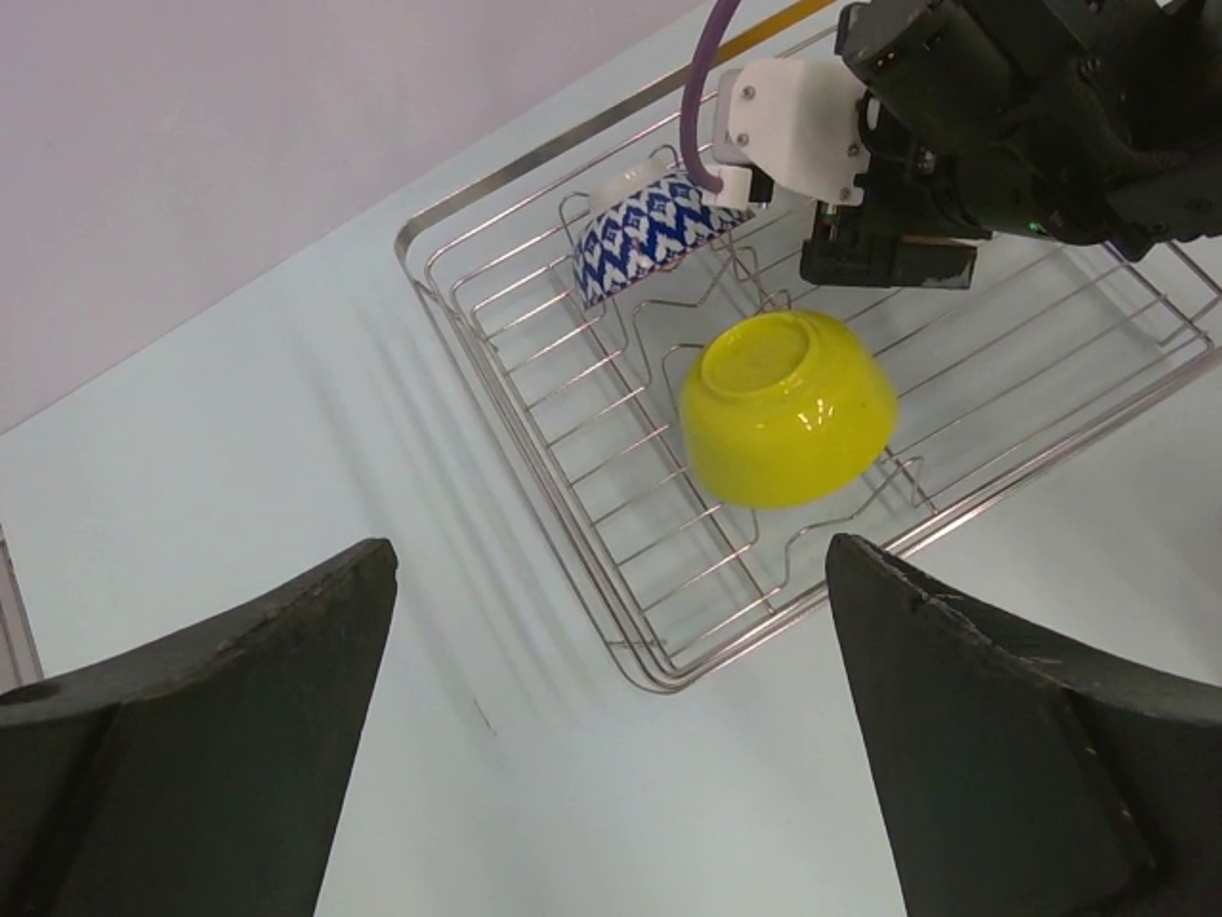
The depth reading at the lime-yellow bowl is 35 cm.
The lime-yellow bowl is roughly 10 cm across.
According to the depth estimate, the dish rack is 46 cm from the camera.
